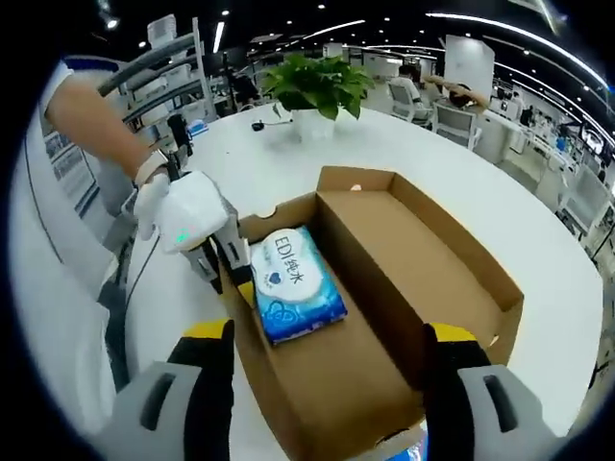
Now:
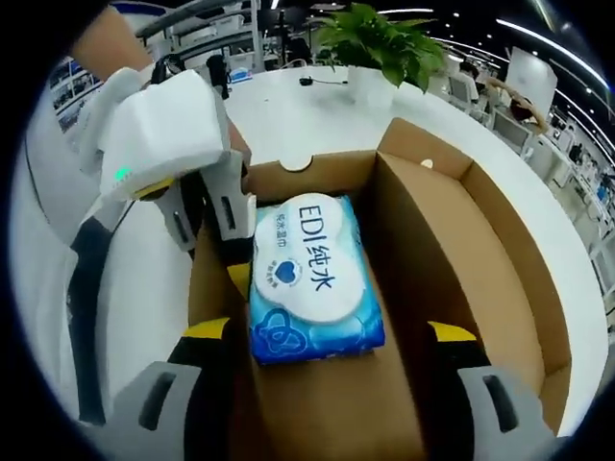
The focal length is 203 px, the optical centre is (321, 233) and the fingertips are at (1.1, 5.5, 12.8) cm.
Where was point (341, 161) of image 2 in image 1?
[294, 205]
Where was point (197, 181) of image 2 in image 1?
[211, 236]
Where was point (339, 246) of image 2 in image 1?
[303, 257]
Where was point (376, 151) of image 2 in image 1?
[315, 192]
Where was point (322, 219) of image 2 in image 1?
[290, 244]
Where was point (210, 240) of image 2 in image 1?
[225, 270]
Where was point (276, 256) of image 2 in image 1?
[267, 271]
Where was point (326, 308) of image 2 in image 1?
[302, 292]
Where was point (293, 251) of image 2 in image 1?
[276, 266]
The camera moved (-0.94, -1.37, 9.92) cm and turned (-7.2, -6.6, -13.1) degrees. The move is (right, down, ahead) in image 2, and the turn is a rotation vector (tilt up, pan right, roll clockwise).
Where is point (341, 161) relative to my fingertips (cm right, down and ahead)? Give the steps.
In image 1: (294, 205)
Lens distortion: too large to triangulate
Depth by eye ≈ 17.3 cm
Right of the camera ≈ 1.8 cm
Down from the camera ≈ -6.4 cm
Offset = (right, down, depth) - fingertips = (1.8, -6.4, 17.3) - (1.1, 5.5, 12.8) = (0.7, -11.9, 4.5) cm
Between the fingers? no
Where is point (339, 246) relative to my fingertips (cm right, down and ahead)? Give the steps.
In image 1: (303, 257)
Lens distortion: small
With the camera's turn undone = (303, 257) rotated by (7.2, 6.6, 13.1) degrees = (324, 230)
Shift in y = 230 - 246 = -16 px
Pixels from centre = 230 - 233 = -3 px
Depth = (focal length · move down - pixels from centre · move ahead) / shift = (203 · (-1.37) - (-3) · 9.92) / (-16) = (-278.11 - (-29.76)) / (-16) = -248.35 / (-16) = 15.5 cm
Right of the camera = (x - centre x) · depth / focal length = (339 - 321) · 15.5 / 203 = 1.4 cm
Down from the camera = (y - centre y) · depth / focal length = (246 - 233) · 15.5 / 203 = 1.0 cm
Offset = (right, down, depth) - fingertips = (1.4, 1.0, 15.5) - (1.1, 5.5, 12.8) = (0.3, -4.5, 2.7) cm
Between the fingers? no
